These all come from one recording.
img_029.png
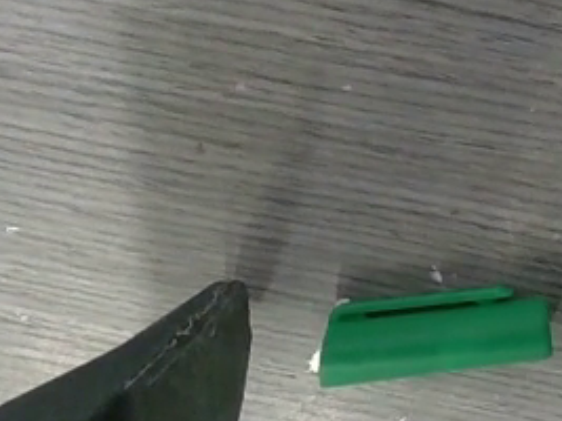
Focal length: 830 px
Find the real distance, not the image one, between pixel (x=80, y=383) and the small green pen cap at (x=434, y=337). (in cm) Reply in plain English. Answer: The vector from pixel (x=80, y=383) to the small green pen cap at (x=434, y=337) has a length of 6.4 centimeters.
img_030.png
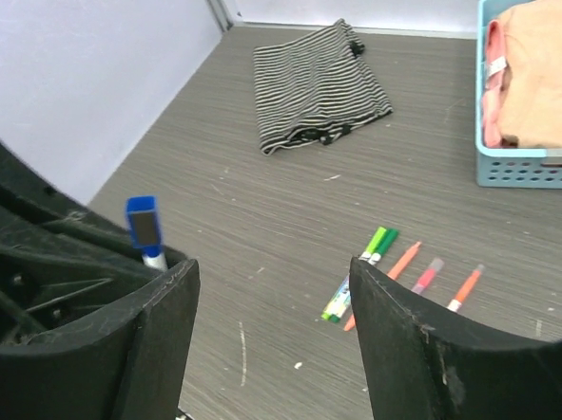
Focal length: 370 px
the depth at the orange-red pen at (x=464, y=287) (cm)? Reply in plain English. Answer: The image puts the orange-red pen at (x=464, y=287) at a depth of 41.7 centimeters.
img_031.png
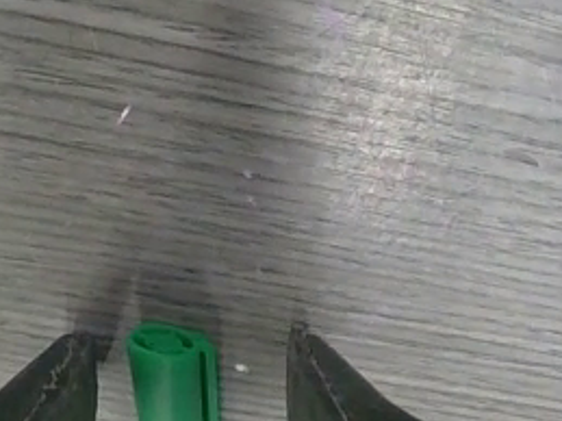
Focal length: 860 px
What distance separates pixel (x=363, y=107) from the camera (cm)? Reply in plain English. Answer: In this image, the depth of pixel (x=363, y=107) is roughly 13.5 centimeters.
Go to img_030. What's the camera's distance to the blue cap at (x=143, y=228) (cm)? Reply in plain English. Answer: The camera sees the blue cap at (x=143, y=228) at a depth of 17.2 centimeters.
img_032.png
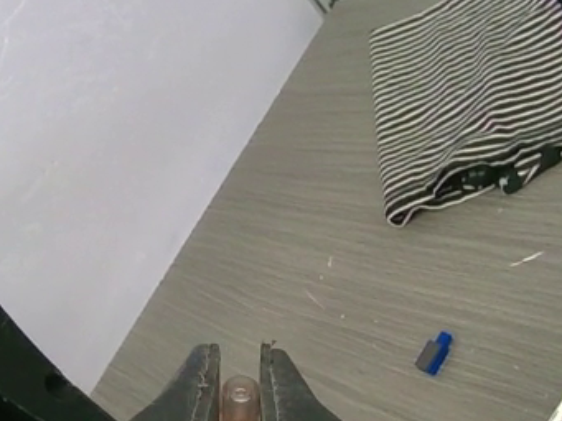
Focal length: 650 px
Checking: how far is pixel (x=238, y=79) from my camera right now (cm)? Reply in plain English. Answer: Pixel (x=238, y=79) lies at roughly 88.0 centimeters from the camera.
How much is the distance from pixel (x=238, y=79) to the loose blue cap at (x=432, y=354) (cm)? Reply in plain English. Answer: The distance from pixel (x=238, y=79) to the loose blue cap at (x=432, y=354) is 52.3 centimeters.
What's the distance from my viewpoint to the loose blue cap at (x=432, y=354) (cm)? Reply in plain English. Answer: Looking through the camera, the loose blue cap at (x=432, y=354) is about 47.0 centimeters away.
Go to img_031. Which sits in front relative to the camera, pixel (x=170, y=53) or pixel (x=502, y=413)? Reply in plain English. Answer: Of pixel (x=170, y=53) and pixel (x=502, y=413), the one in front from the camera's view is pixel (x=170, y=53).
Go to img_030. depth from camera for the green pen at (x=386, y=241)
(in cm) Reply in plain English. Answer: The green pen at (x=386, y=241) sits 47.2 centimeters from the camera.
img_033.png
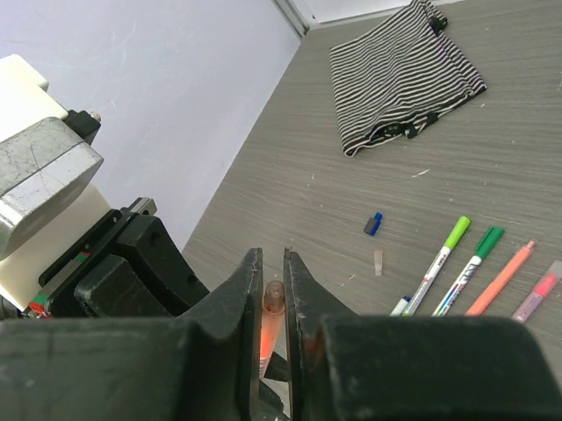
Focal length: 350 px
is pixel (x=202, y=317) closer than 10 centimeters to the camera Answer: Yes
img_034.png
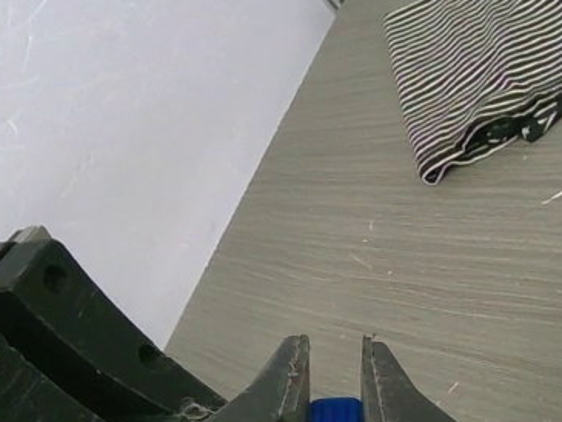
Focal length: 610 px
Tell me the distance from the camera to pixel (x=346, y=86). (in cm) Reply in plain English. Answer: The camera is separated from pixel (x=346, y=86) by 76.4 centimeters.
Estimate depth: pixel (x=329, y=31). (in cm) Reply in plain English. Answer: Looking through the camera, pixel (x=329, y=31) is about 87.7 centimeters away.
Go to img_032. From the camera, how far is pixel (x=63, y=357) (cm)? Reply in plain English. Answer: Seen from the camera, pixel (x=63, y=357) lies at a depth of 76.6 centimeters.
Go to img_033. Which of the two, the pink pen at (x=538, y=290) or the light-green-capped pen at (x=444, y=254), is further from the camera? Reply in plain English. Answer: Looking at the pink pen at (x=538, y=290) and the light-green-capped pen at (x=444, y=254), the one further back is the light-green-capped pen.
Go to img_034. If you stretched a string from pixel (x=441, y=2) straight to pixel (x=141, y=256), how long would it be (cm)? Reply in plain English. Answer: Taking depth into account, pixel (x=441, y=2) and pixel (x=141, y=256) are 47.1 centimeters apart.
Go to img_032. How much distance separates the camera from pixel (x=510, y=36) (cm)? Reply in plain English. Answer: The range from the camera to pixel (x=510, y=36) is 62.3 centimeters.
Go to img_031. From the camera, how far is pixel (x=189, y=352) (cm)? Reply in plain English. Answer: Along the camera's viewing axis, pixel (x=189, y=352) is 13.9 centimeters out.
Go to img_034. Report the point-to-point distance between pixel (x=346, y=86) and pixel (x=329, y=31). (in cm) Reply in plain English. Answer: Going straight from pixel (x=346, y=86) to pixel (x=329, y=31) covers 15.0 centimeters.
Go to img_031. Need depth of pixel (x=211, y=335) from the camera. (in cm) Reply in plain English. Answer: From the lens, pixel (x=211, y=335) is about 14.9 centimeters away.
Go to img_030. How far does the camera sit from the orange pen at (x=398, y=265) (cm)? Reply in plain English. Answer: The orange pen at (x=398, y=265) sits 45.2 centimeters from the camera.
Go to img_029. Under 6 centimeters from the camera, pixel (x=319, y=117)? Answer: No
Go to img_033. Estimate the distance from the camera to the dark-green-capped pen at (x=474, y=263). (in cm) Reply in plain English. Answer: The distance from the camera to the dark-green-capped pen at (x=474, y=263) is 38.1 centimeters.
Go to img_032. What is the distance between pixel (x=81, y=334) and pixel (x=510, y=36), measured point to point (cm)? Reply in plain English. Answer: A string stretched from pixel (x=81, y=334) to pixel (x=510, y=36) would measure 57.2 centimeters.
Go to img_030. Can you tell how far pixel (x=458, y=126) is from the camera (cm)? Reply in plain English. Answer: The camera sees pixel (x=458, y=126) at a depth of 54.0 centimeters.
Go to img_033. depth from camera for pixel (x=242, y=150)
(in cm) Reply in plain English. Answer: From where the picture was taken, pixel (x=242, y=150) is about 77.3 centimeters away.
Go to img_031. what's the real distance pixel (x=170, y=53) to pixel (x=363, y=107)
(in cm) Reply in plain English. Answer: A string stretched from pixel (x=170, y=53) to pixel (x=363, y=107) would measure 3.1 centimeters.
